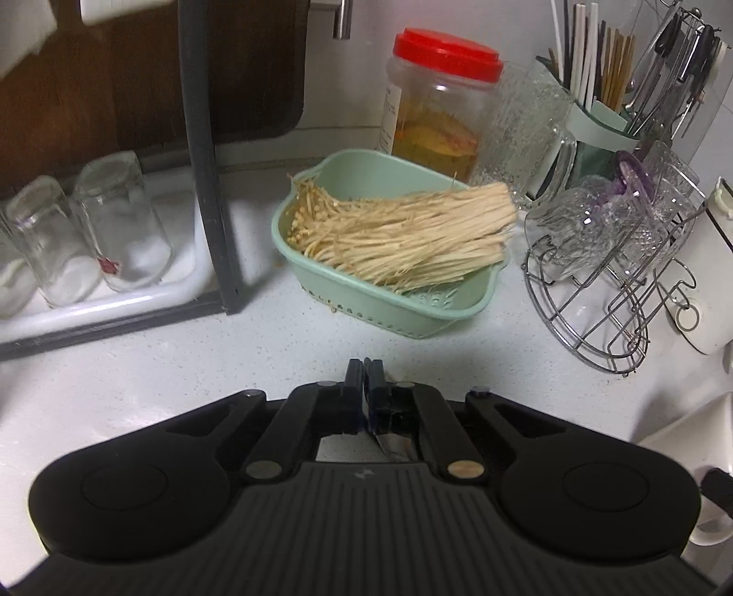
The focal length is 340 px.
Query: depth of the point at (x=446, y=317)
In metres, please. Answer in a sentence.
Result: The range from the camera to the point at (x=446, y=317) is 0.173 m.
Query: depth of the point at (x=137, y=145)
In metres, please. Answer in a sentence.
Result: The range from the camera to the point at (x=137, y=145) is 0.180 m.
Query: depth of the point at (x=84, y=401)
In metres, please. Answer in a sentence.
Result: The range from the camera to the point at (x=84, y=401) is 0.158 m.
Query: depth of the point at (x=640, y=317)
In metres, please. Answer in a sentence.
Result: The range from the camera to the point at (x=640, y=317) is 0.289 m.
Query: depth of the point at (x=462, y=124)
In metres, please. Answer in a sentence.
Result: The range from the camera to the point at (x=462, y=124) is 0.249 m.
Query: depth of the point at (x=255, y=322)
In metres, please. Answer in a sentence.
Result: The range from the camera to the point at (x=255, y=322) is 0.223 m.
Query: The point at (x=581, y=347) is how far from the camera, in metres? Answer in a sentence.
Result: The camera is separated from the point at (x=581, y=347) by 0.254 m.
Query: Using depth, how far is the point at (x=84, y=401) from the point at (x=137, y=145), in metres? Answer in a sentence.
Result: Taking depth into account, the point at (x=84, y=401) and the point at (x=137, y=145) are 0.174 m apart.
